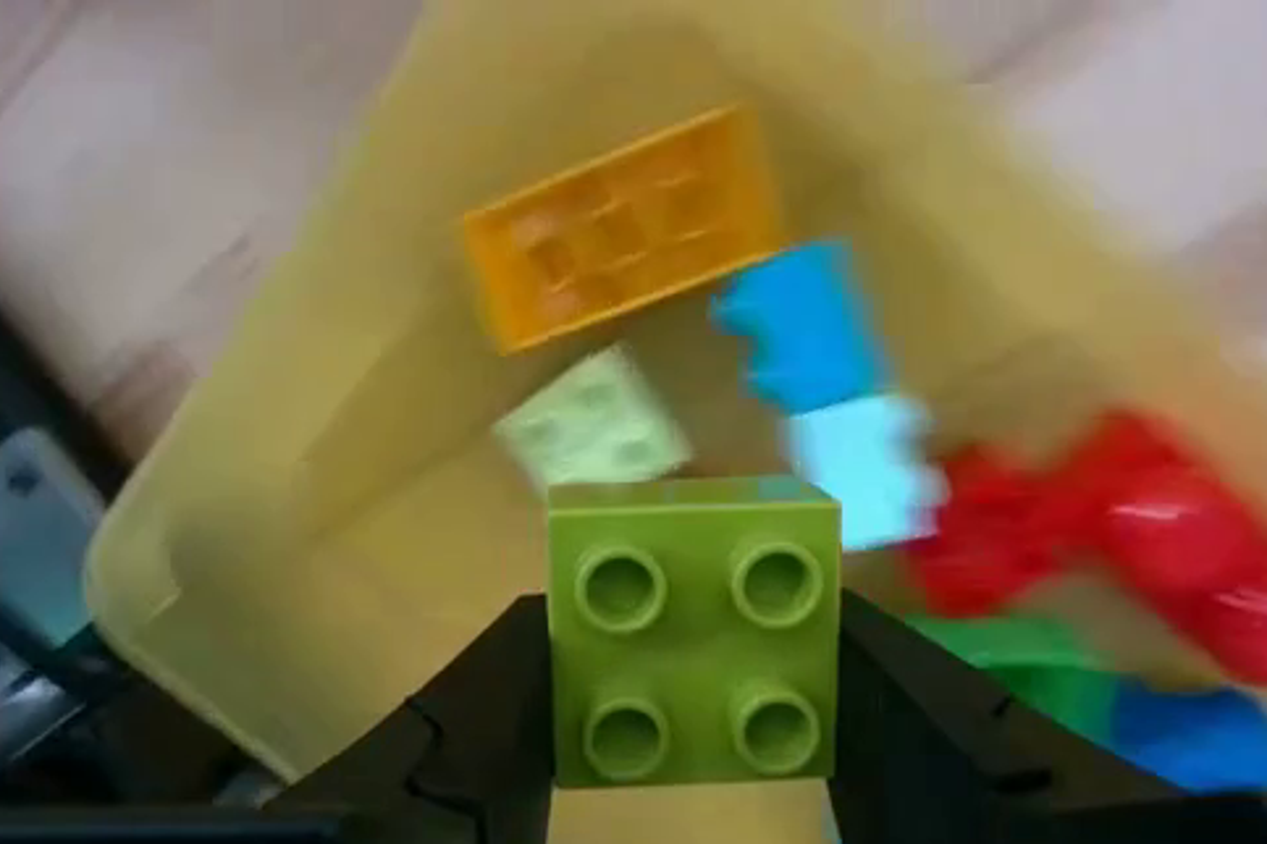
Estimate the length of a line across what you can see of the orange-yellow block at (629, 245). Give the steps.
True size ≈ 3.2 cm
Edges: (594, 158), (653, 304)
Size in the image = √((653 - 594)² + (304 - 158)²) = 157 px
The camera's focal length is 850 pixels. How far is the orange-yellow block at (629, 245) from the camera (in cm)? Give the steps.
Depth = focal length × true size / size in the image = 850 × 3.2 / 157 = 17.3 cm
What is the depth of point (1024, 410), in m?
0.204
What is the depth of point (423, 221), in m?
0.213
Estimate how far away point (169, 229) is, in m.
0.224
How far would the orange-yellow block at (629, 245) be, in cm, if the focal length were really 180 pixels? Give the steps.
Depth = focal length × true size / size in the image = 180 × 3.2 / 157 = 3.7 cm
